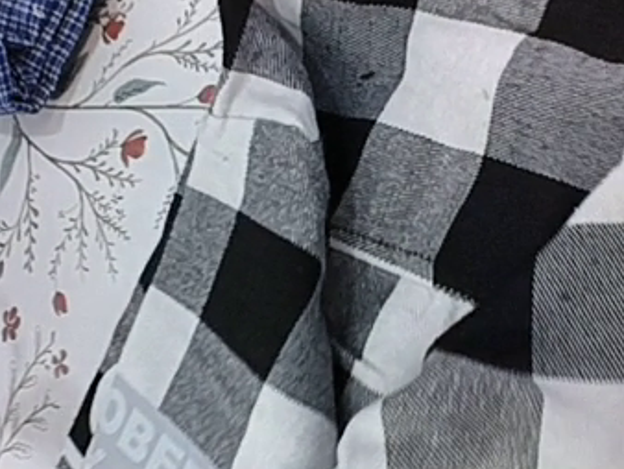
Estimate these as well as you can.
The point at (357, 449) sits 5.6 inches from the camera.
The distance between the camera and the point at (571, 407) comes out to 5.2 inches.
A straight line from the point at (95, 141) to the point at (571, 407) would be 8.8 inches long.
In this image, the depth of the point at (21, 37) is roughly 10.4 inches.
